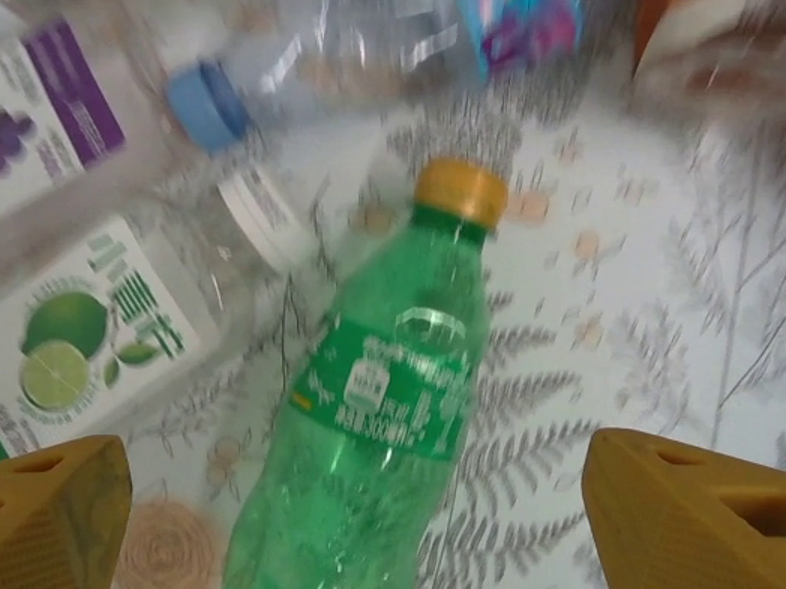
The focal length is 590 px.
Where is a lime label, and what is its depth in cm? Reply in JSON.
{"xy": [51, 361], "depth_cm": 19.2}
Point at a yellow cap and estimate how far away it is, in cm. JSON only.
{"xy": [462, 191], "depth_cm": 18.4}
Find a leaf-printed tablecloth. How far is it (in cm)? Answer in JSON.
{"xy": [711, 318], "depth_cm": 21.7}
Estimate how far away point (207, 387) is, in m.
0.23
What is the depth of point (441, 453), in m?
0.17
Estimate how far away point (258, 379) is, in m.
0.23
